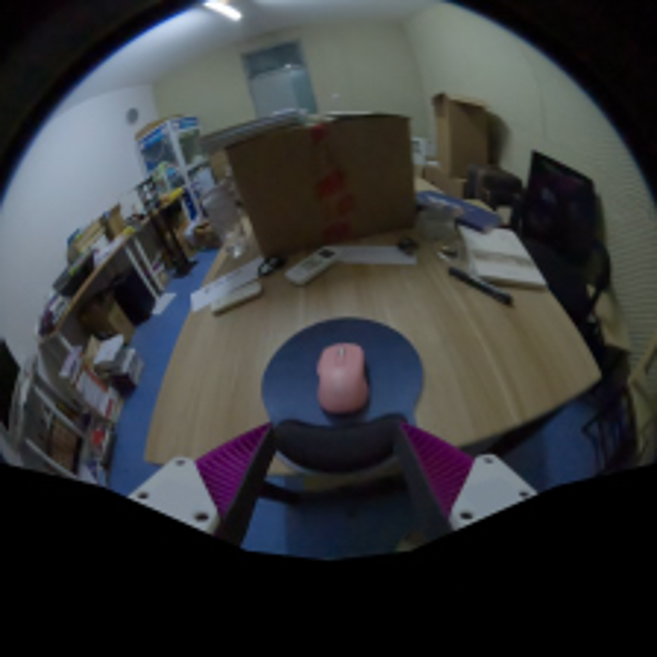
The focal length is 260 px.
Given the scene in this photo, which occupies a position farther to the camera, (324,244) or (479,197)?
(479,197)

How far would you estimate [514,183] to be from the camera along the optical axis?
4.131 ft

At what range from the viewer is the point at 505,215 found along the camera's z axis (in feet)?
4.33

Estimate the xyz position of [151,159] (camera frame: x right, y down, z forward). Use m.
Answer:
(-2.419, -2.284, 2.202)

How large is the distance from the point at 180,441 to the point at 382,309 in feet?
1.32

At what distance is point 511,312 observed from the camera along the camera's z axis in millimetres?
375

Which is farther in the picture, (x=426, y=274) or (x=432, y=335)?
(x=426, y=274)

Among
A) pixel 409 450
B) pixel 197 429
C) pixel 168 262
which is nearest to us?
pixel 409 450

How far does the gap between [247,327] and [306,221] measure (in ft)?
0.94

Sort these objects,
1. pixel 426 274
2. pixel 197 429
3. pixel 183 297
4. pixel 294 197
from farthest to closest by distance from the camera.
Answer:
pixel 183 297, pixel 294 197, pixel 426 274, pixel 197 429

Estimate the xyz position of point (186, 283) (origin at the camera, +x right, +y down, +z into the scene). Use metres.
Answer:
(-1.400, -0.440, 2.216)

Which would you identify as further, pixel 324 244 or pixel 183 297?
pixel 183 297

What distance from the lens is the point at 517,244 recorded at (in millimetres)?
491

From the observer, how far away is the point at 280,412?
333 mm

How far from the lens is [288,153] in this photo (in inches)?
17.58

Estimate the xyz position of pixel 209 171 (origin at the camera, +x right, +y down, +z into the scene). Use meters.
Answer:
(-1.602, -2.099, 2.690)

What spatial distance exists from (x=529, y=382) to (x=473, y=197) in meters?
1.87

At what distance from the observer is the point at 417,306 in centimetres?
42.8

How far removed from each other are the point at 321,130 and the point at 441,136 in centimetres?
207.9

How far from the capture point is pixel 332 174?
497mm

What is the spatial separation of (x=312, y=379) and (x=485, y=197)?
6.145 ft

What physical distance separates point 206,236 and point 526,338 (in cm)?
309.5

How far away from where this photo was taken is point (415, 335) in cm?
38.6
